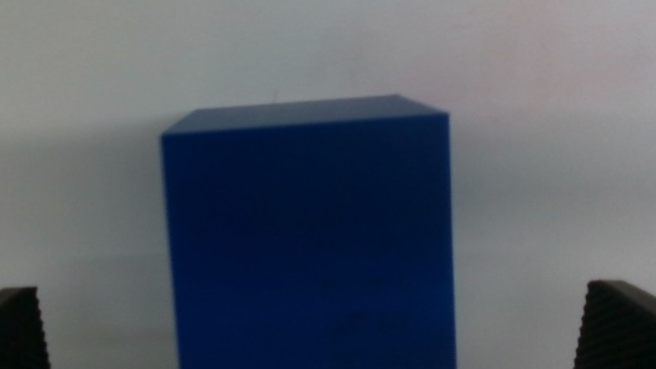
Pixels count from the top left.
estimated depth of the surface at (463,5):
15 centimeters
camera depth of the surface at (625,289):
12 centimeters
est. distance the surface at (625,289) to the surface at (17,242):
14 centimeters
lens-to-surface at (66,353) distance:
17 centimeters
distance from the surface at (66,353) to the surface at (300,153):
10 centimeters
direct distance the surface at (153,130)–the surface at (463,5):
8 centimeters
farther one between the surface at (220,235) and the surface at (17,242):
The surface at (17,242)
